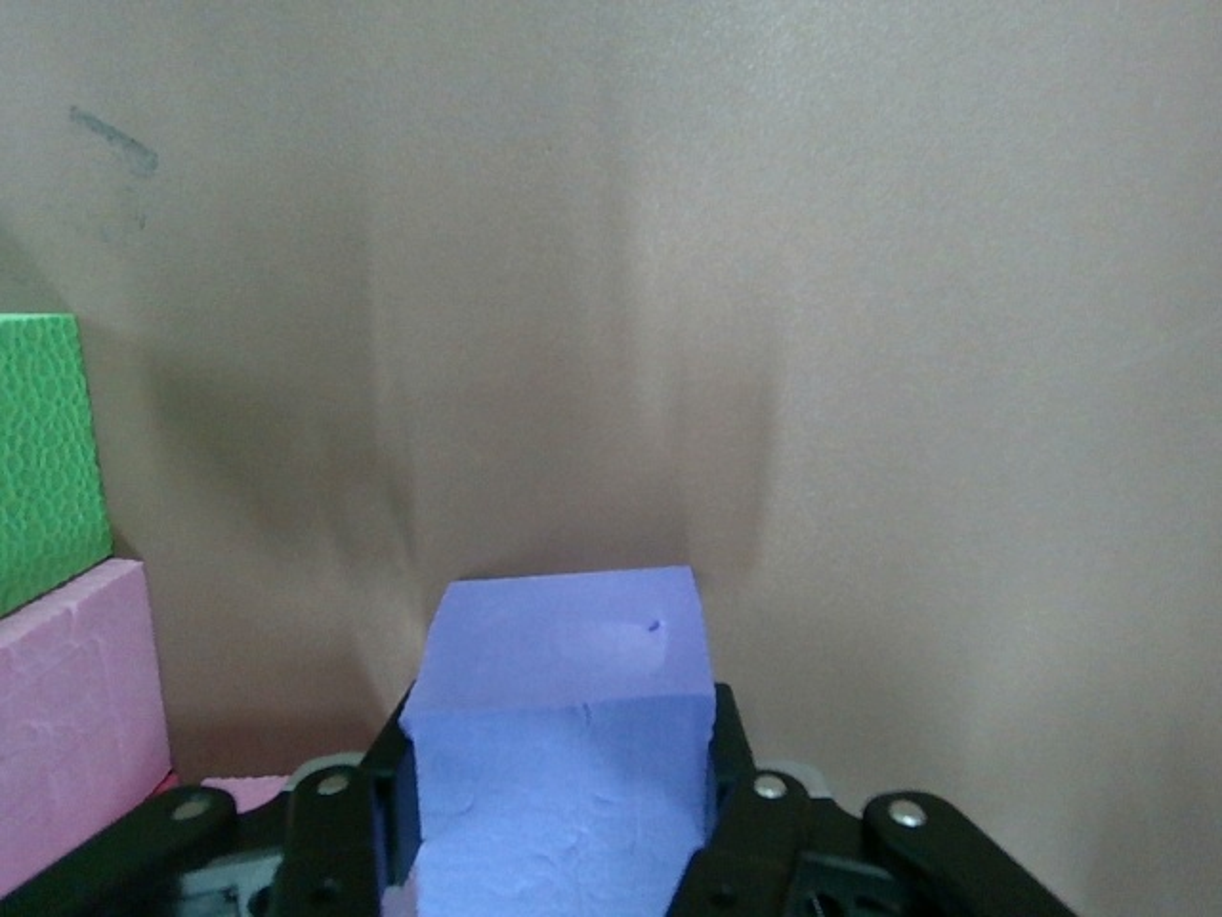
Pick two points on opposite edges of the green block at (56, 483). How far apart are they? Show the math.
True span ≈ 6.0 cm
Opposite edges: (56, 316), (56, 585)
Span in pixels = 585 − 316 = 269 px
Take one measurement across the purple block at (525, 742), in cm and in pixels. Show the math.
True span ≈ 5.0 cm
Opposite edges: (415, 742), (707, 742)
Span in pixels = 707 − 415 = 292 px
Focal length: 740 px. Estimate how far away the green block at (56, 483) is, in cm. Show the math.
Distance = focal length × true span / span in pixels = 740 × 6.0 / 269 = 16.5 cm
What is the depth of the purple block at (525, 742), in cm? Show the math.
Distance = focal length × true span / span in pixels = 740 × 5.0 / 292 = 12.7 cm
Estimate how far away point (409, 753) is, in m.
0.13
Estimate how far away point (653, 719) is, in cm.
12.7
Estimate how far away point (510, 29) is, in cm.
15.1
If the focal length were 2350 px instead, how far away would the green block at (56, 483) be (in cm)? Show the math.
Distance = focal length × true span / span in pixels = 2350 × 6.0 / 269 = 52.4 cm
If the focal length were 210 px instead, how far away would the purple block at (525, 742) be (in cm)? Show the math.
Distance = focal length × true span / span in pixels = 210 × 5.0 / 292 = 3.6 cm
